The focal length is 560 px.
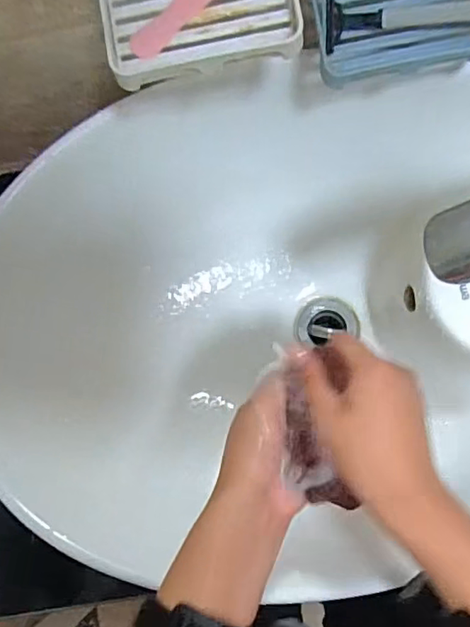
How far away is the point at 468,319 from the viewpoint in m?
0.428

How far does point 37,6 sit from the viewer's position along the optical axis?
431 millimetres

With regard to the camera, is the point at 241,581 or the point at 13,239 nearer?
the point at 241,581

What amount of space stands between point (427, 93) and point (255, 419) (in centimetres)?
32.4

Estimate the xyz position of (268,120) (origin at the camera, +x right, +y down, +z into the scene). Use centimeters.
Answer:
(3.0, -16.9, 50.9)

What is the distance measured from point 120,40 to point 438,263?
265mm

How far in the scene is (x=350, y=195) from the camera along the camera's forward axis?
540mm

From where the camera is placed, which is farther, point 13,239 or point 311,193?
point 311,193

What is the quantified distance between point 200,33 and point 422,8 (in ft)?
0.524

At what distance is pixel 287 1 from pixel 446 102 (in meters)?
0.176

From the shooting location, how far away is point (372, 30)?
0.424 meters

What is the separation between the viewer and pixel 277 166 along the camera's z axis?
0.529 metres

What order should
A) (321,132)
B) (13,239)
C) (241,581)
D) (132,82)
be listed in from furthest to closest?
(321,132)
(13,239)
(132,82)
(241,581)

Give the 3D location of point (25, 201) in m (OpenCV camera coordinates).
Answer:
(-0.168, -0.089, 0.462)

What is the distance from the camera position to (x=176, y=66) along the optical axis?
37.4 cm

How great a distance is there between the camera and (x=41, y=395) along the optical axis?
0.474 metres

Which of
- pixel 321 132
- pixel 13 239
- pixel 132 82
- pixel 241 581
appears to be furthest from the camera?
pixel 321 132

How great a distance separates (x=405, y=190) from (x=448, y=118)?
6.9 centimetres

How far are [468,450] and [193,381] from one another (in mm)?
260

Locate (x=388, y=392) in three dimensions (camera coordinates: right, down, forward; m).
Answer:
(0.089, 0.046, 0.319)

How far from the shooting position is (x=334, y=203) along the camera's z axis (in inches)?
21.46

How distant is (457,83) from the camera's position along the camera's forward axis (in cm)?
47.5

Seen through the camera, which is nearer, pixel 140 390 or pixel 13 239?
pixel 13 239
